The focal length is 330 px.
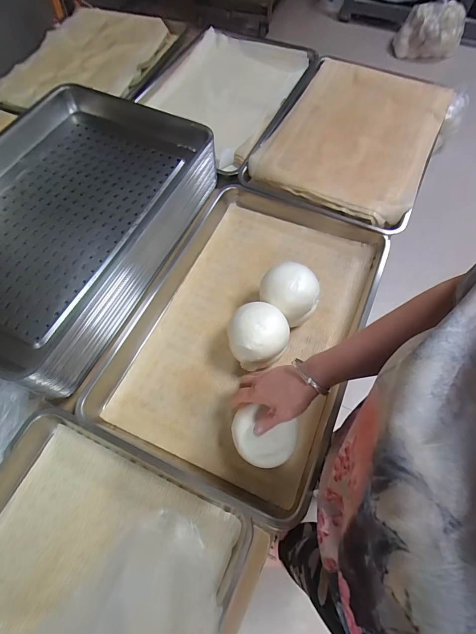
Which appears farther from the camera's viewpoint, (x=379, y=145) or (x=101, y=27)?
(x=101, y=27)

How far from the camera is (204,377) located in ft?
1.938

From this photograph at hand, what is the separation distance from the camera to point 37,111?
2.384ft

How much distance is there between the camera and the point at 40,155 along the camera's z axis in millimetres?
698

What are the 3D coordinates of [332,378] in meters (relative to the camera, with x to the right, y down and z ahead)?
(0.123, 0.081, 0.424)

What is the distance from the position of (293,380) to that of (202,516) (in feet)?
0.870

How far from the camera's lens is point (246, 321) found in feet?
1.710

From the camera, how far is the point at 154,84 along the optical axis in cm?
97.1

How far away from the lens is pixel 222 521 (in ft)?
1.611

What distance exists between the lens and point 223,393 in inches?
22.86

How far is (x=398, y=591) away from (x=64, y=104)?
0.962 meters

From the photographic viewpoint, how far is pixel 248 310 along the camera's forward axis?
53.7 cm

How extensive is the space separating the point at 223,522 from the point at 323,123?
0.887 m

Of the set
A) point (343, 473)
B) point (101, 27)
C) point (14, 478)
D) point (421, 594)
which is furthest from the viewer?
point (101, 27)

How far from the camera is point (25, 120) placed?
28.76 inches

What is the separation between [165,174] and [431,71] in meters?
2.411

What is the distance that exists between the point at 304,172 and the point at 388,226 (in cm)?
22.3

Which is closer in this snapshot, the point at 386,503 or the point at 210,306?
the point at 386,503

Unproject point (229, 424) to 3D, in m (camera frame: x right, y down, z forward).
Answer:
(-0.015, 0.186, 0.563)

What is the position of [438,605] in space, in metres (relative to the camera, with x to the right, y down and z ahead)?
(0.095, 0.137, 0.155)

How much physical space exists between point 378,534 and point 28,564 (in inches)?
21.15

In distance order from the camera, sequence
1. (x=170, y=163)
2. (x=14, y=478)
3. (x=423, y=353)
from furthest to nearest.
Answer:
1. (x=170, y=163)
2. (x=14, y=478)
3. (x=423, y=353)

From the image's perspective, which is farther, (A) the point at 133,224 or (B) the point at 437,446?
(A) the point at 133,224
